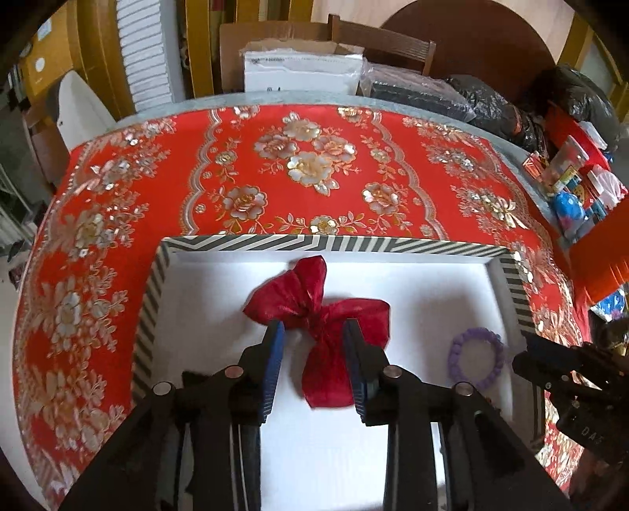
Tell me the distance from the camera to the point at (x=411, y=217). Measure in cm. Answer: roughly 24.6cm
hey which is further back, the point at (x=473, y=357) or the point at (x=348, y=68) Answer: the point at (x=348, y=68)
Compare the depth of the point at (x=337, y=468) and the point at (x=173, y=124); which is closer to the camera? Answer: the point at (x=337, y=468)
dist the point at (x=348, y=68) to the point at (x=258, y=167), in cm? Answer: roughly 36.3cm
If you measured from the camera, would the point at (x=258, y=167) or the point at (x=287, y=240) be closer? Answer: the point at (x=287, y=240)
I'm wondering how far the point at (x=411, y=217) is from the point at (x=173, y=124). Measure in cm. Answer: roughly 37.0cm
